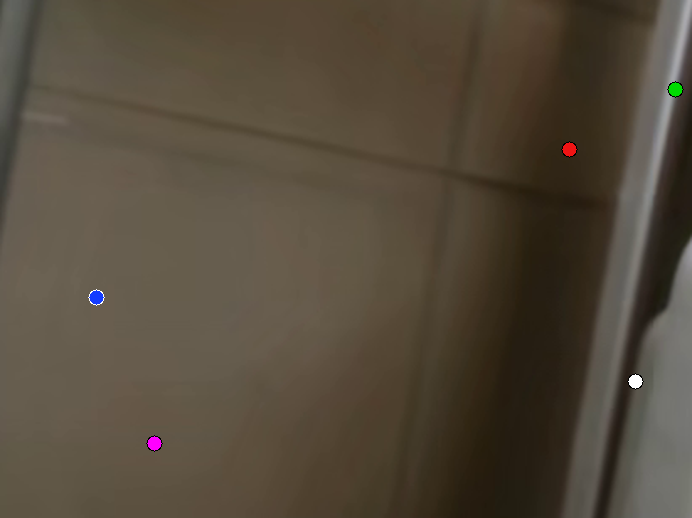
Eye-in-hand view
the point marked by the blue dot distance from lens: 0.300 m.
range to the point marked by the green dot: 0.249 m.
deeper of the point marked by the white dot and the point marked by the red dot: The point marked by the red dot.
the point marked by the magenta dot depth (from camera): 0.313 m.
